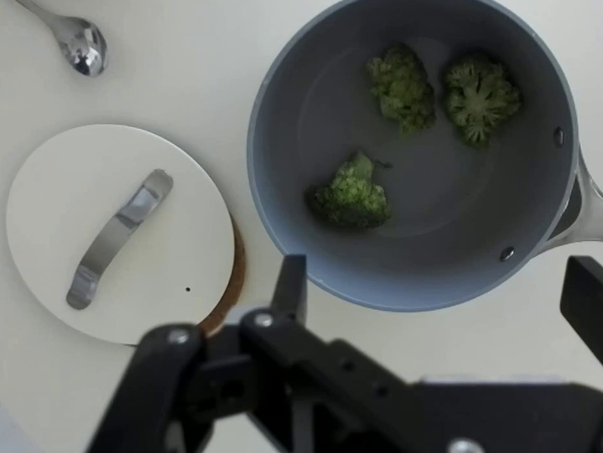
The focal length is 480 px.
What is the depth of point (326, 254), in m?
0.351
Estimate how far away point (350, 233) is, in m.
0.388
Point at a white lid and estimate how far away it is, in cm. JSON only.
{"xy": [152, 277], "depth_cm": 42.4}
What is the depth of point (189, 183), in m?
0.400
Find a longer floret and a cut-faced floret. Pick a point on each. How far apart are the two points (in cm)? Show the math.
Longer floret: pixel (403, 89), depth ≈ 33.9 cm
Cut-faced floret: pixel (481, 98), depth ≈ 35.4 cm
Difference across the image ≈ 6.0 cm
Depth difference = 35.4 - 33.9 = 1.5 cm
Straight-line distance = √(difference across the image² + depth difference²) = √(6.0² + 1.5²) = 6.2 cm
